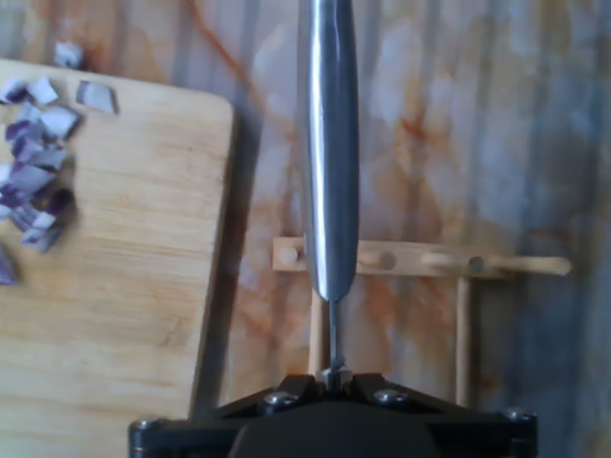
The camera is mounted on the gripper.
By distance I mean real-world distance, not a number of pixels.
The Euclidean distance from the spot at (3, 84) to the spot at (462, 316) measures 31.4 cm.
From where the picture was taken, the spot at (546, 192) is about 37.5 cm away.
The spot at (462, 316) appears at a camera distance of 36.7 cm.
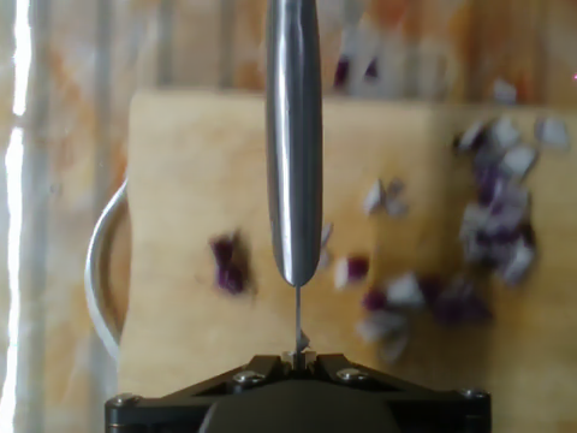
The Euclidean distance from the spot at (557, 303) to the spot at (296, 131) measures 25.2 cm.
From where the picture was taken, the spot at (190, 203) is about 33.5 cm away.
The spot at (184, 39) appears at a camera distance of 35.1 cm.
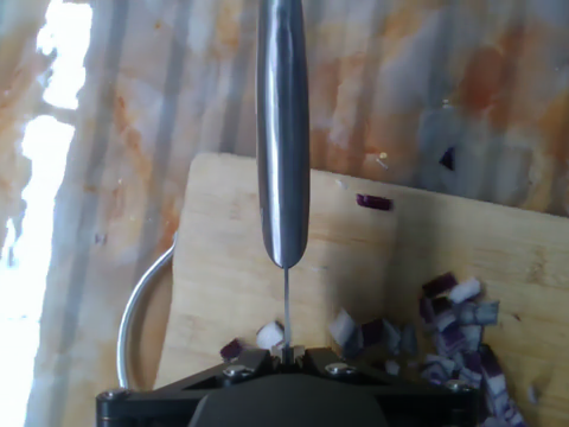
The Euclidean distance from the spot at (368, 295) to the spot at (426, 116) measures 11.2 cm.
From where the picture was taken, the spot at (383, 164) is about 32.0 cm away.
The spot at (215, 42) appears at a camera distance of 33.0 cm.
